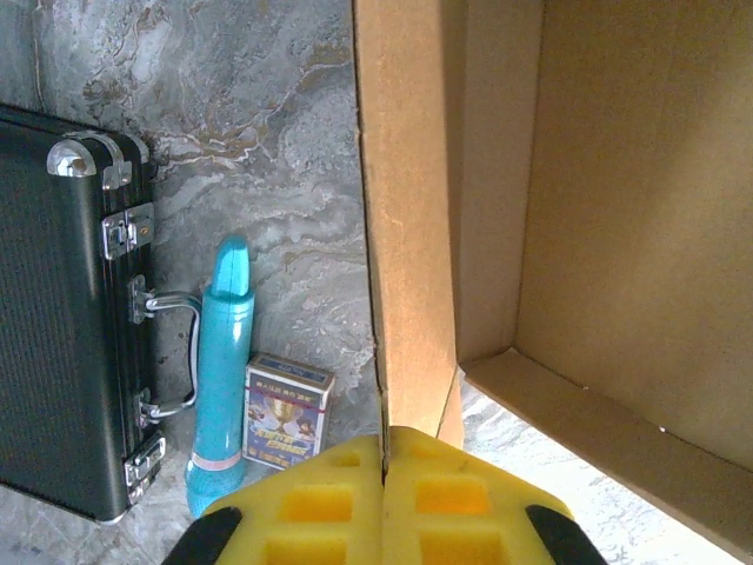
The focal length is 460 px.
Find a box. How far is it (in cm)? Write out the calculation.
Location: (286, 414)
Opposite edges: (244, 407), (327, 419)
Size in pixels = √((327 - 244)² + (419 - 407)²) = 84 px
Physical size ≈ 6.2 cm
Depth = focal length · physical size / size in pixels = 460 · 6.2 / 84 = 34.0 cm
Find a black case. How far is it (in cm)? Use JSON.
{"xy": [82, 450], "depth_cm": 32.5}
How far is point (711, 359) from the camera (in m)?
0.175
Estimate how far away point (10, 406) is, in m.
0.322
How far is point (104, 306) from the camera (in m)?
0.277
